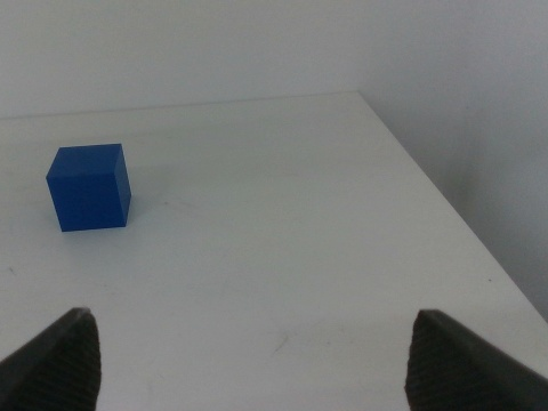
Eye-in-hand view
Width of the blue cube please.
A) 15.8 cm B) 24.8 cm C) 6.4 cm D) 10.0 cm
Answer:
C
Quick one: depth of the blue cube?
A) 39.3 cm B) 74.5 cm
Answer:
A
